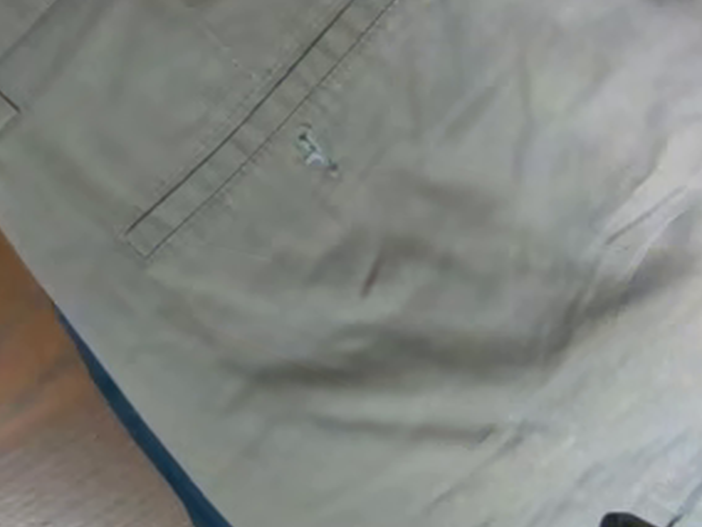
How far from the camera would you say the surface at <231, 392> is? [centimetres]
Approx. 27.3 centimetres

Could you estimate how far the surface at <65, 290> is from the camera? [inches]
Approx. 10.1 inches

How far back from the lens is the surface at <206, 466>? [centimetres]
Approx. 27.2 centimetres

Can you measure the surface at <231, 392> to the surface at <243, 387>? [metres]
Approx. 0.005 metres

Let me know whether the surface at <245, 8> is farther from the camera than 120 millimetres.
Yes

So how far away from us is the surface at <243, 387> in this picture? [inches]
Approx. 10.8 inches

